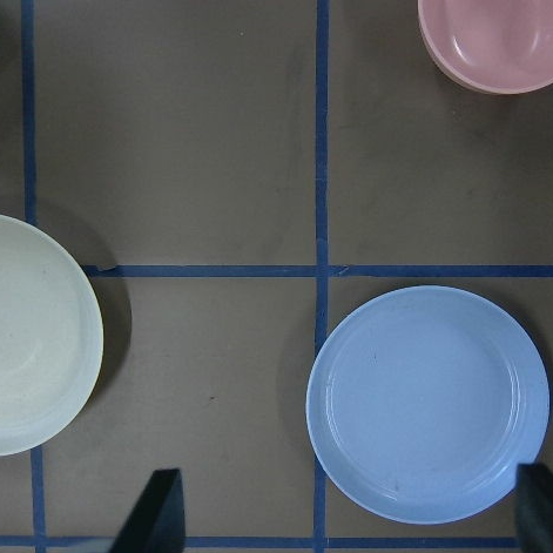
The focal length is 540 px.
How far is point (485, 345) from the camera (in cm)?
46.9
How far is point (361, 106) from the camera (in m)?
0.46
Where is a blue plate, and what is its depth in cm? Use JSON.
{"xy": [426, 402], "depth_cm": 47.3}
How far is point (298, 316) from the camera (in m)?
0.47
